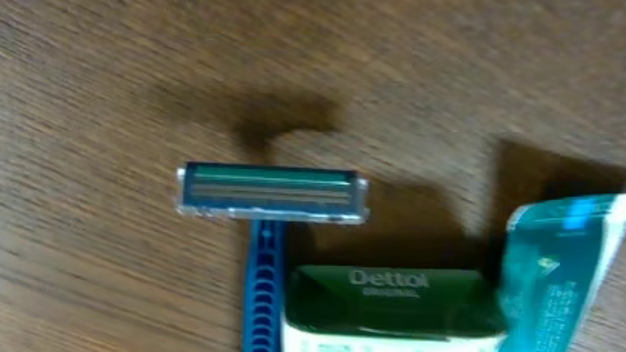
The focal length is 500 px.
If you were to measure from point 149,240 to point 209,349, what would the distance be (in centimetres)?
4.8

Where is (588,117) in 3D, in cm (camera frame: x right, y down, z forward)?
(6.6, -1.4, 12.9)

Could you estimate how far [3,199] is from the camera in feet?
0.44

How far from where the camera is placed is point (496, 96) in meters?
0.12

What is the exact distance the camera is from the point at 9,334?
0.16m

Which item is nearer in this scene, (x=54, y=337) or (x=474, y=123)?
(x=474, y=123)

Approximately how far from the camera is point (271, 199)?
113mm

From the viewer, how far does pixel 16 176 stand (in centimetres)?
13.0

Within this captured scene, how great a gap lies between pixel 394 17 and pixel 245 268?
0.08 m

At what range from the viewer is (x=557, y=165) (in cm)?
13.4

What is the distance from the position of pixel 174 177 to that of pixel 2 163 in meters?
0.05

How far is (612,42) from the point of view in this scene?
0.394 feet

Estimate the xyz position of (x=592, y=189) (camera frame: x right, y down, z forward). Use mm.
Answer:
(73, 4, 138)

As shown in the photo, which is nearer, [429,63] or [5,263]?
[429,63]

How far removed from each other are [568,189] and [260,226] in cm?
8.1

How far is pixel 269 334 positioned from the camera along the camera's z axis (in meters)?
0.14

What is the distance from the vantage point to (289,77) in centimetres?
12.1

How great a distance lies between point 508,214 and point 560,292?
0.02 meters

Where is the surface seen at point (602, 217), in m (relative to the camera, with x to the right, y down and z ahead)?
(0.072, 0.011, 0.131)

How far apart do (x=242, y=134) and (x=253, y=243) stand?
0.100ft
